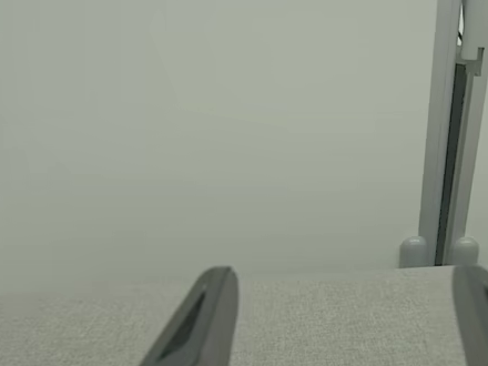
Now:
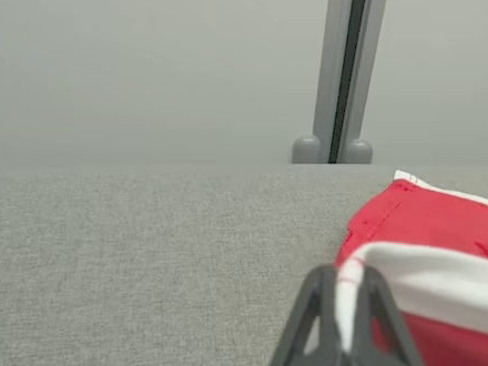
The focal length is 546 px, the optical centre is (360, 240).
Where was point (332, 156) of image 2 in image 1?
[438, 255]
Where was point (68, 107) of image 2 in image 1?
[197, 225]
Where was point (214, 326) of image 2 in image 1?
out of view
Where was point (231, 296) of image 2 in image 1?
out of view
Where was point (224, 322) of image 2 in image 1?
out of view
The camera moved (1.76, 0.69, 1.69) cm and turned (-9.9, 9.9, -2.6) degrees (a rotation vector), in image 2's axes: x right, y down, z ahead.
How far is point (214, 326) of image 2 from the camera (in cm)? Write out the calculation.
Same point in image 1: out of view, so can't triangulate
Depth ≈ 27.1 cm
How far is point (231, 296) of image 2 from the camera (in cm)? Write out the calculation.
Same point in image 1: out of view, so can't triangulate
Depth ≈ 29.1 cm
